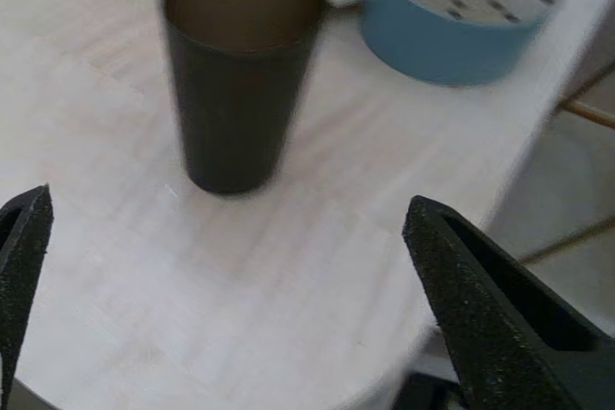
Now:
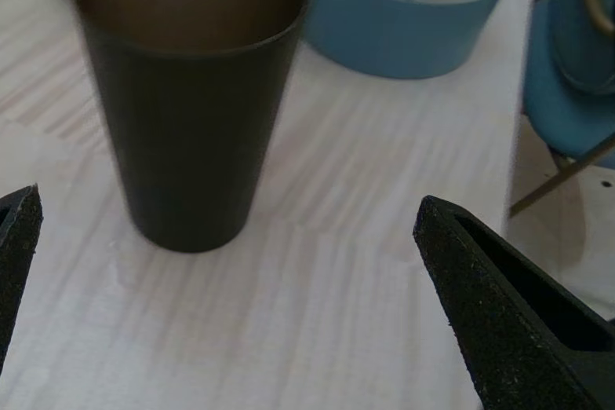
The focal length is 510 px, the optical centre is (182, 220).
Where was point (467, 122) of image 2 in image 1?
[487, 130]
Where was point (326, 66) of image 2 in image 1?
[376, 64]
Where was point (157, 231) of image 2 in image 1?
[199, 176]
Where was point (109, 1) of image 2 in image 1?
out of view
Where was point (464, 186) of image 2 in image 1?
[464, 183]
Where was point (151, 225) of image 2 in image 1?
[195, 172]
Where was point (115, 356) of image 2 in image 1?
[151, 259]
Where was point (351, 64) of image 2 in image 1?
[397, 65]
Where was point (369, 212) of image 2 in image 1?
[374, 190]
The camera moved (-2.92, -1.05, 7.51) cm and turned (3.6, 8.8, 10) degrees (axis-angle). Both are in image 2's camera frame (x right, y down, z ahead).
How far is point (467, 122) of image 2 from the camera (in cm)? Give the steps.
Same point in image 1: (487, 130)
Lens distortion: small
Corrected for the turn = (487, 130) rotated by (-3.6, -8.8, -10) degrees = (371, 127)
Parallax in x = 371 − 467 = -96 px
Pixels from centre = 371 − 182 = 189 px
Depth = (focal length × move right − pixels from centre × move ahead) / parallax = (510 × (-2.92) − 189 × 7.51) / (-96) = (-1489.2 − 1419.39) / (-96) = -2908.59 / (-96) = 30.3 cm
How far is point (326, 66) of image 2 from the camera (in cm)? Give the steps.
Same point in image 1: (376, 64)
Lens distortion: small
Corrected for the turn = (376, 64) rotated by (-3.6, -8.8, -10) degrees = (263, 81)
Parallax in x = 263 − 326 = -63 px
Pixels from centre = 263 − 182 = 81 px
Depth = (focal length × move right − pixels from centre × move ahead) / parallax = (510 × (-2.92) − 81 × 7.51) / (-63) = (-1489.2 − 608.31) / (-63) = -2097.51 / (-63) = 33.3 cm
